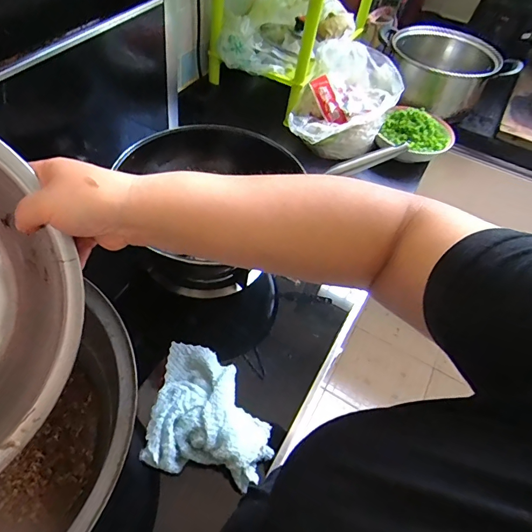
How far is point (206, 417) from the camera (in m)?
0.52
